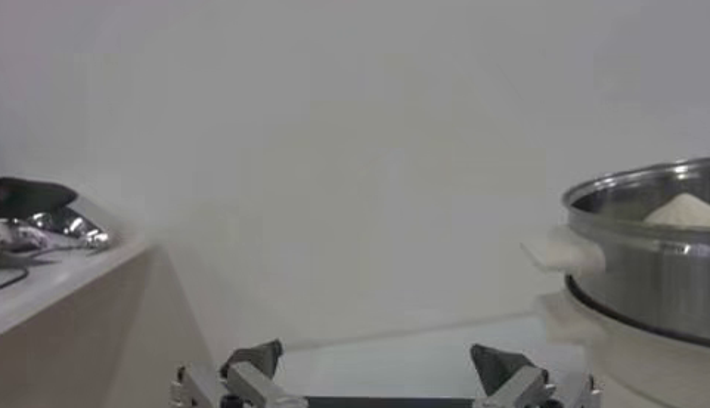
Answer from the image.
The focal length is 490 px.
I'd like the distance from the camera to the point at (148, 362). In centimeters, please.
75.0 centimeters.
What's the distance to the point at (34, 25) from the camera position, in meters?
0.661 meters.
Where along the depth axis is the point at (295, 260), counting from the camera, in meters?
0.708 meters.
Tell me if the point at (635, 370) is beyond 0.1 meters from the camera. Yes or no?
Yes.
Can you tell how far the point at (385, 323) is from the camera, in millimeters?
719 millimeters.
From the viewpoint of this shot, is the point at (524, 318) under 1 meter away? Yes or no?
Yes.
